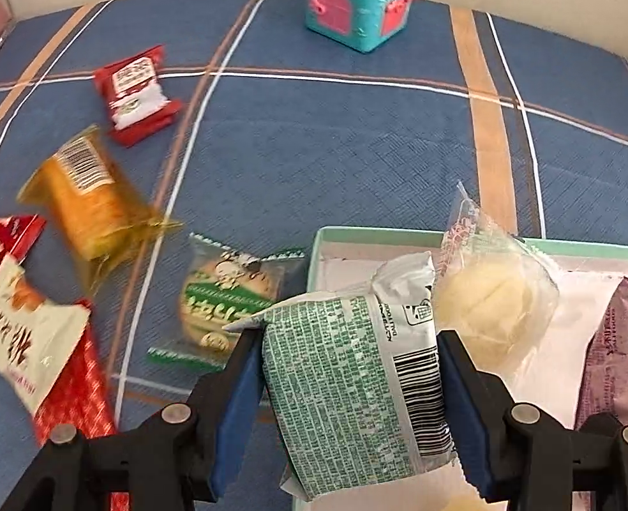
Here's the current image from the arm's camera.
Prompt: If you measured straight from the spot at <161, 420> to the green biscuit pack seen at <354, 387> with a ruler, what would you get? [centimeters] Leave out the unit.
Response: 5.1

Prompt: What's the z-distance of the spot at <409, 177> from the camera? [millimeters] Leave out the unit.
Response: 237

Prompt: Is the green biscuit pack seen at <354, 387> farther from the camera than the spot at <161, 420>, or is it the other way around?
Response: green biscuit pack seen at <354, 387>

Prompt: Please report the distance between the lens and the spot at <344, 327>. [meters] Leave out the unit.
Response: 0.104

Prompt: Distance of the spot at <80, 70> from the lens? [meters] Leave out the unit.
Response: 0.291

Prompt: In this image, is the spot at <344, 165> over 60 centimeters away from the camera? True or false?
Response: False.

